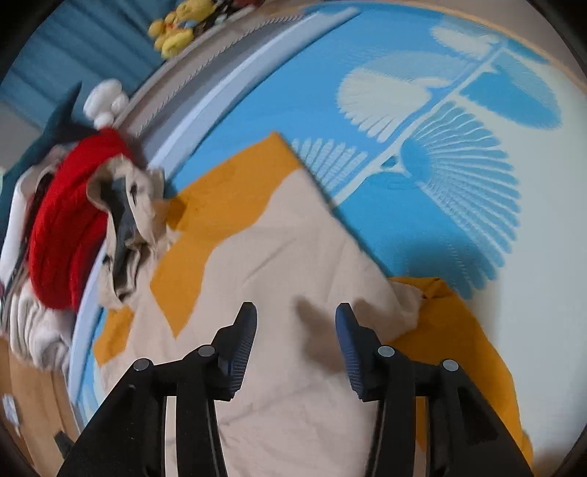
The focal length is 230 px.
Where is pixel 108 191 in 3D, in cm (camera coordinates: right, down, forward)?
(-42.6, -13.1, 37.4)

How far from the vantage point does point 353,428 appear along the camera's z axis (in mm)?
134

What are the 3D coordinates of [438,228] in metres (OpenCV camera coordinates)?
(0.122, -0.017, 0.165)

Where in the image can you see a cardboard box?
[33,396]

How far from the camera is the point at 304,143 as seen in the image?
260mm

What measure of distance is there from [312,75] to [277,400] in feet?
1.52

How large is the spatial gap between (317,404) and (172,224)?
0.953 feet

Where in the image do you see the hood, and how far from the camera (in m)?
(128, 220), 0.300 m

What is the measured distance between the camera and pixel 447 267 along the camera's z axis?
0.15 meters

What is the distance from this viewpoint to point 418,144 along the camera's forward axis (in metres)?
0.19

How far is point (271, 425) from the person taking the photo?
162mm

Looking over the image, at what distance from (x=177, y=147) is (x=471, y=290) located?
54.4 cm

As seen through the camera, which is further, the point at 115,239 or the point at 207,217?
the point at 115,239

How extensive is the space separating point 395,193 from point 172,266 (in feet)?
0.83

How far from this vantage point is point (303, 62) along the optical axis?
13.57 inches

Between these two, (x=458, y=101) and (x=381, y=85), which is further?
(x=381, y=85)

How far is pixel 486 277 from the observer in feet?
0.44

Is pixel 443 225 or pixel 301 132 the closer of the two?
pixel 443 225

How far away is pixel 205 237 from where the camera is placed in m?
0.24
